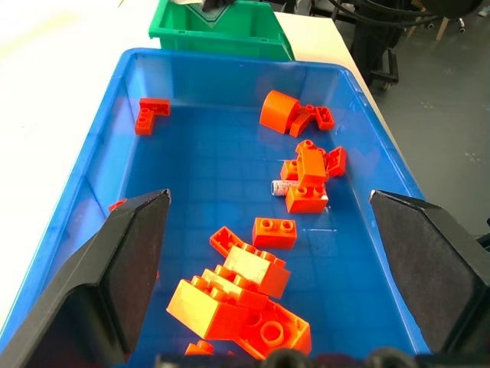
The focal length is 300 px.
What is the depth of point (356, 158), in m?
0.278
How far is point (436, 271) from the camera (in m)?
0.071
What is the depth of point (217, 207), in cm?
25.6
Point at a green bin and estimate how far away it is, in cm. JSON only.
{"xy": [246, 28], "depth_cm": 41.6}
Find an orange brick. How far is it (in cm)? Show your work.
Location: (271, 233)
Endpoints: (252, 232), (297, 235)
Size in the image = sqrt((297 - 252)**2 + (235 - 232)**2) = 45 px
Real size ~ 3.3 cm
Depth = focal length * real size / size in the image = 300 * 3.3 / 45 = 22.0 cm
